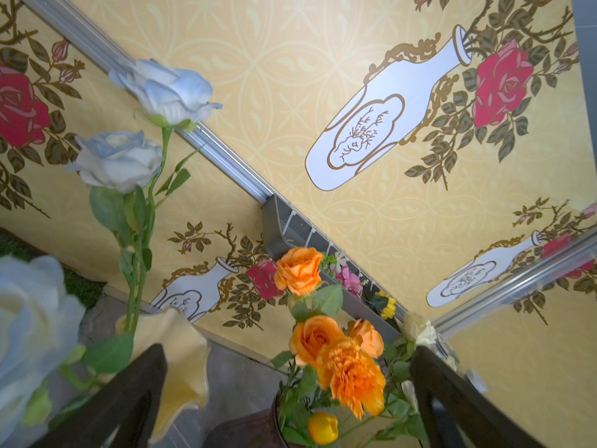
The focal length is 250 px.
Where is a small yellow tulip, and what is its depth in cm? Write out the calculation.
Position in the image: (323, 422)
Edges: (308, 428), (337, 428)
Span in the image = 337 - 308 = 29 px
Actual span ≈ 4.0 cm
Distance from the camera = focal length × actual span / span in the image = 250 × 4.0 / 29 = 34.5 cm
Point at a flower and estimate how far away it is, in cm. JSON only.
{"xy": [2, 314], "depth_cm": 11.1}
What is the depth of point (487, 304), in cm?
74.2
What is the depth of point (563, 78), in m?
0.453
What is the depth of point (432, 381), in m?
0.078
